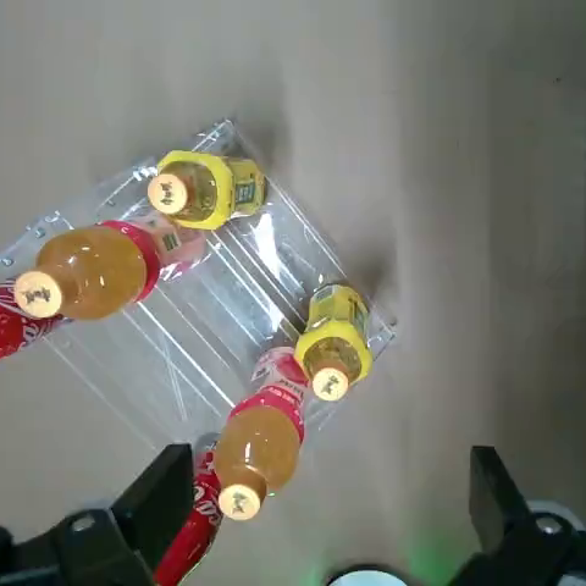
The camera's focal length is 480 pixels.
1. How far does the hand have to reach forward to get level with the yellow bottle @ (202, 189)? Reply in plain English.
21.5 centimeters along the approach axis.
2. From the wrist cam's point of view, where is the yellow bottle @ (202, 189) relative to the gripper's aim, horizontally and vertically? Reply in plain English.
Shift 11.5 centimeters left and 10.7 centimeters up.
